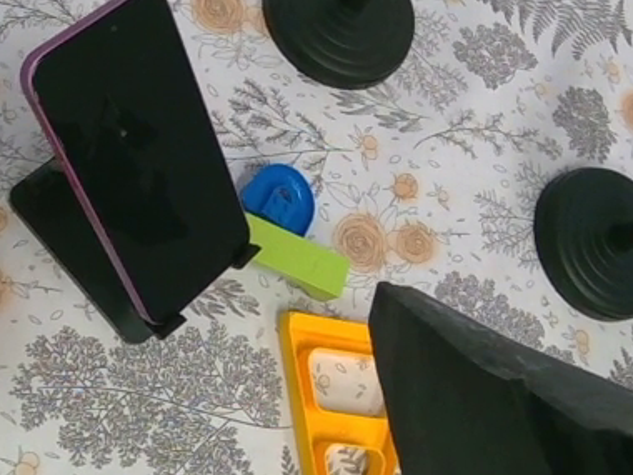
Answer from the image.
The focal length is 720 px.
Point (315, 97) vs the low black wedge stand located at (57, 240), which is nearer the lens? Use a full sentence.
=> Of point (315, 97) and the low black wedge stand located at (57, 240), the lower depth value goes to the low black wedge stand located at (57, 240).
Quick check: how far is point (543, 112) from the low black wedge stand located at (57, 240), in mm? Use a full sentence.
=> Point (543, 112) and the low black wedge stand located at (57, 240) sit about 381 mm from each other.
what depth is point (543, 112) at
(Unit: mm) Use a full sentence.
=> From the look of it, point (543, 112) is 579 mm from the camera.
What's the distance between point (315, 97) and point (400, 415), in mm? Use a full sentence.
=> The straight-line distance between point (315, 97) and point (400, 415) is 375 mm.
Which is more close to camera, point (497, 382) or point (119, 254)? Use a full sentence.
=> Out of point (497, 382) and point (119, 254), closest to the camera is point (497, 382).
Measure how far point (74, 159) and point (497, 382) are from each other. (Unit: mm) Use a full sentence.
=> The distance separating point (74, 159) and point (497, 382) is roughly 212 mm.
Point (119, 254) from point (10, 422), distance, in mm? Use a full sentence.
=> The Euclidean distance from point (119, 254) to point (10, 422) measures 130 mm.
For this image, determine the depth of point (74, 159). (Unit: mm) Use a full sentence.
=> In camera coordinates, point (74, 159) has a depth of 268 mm.
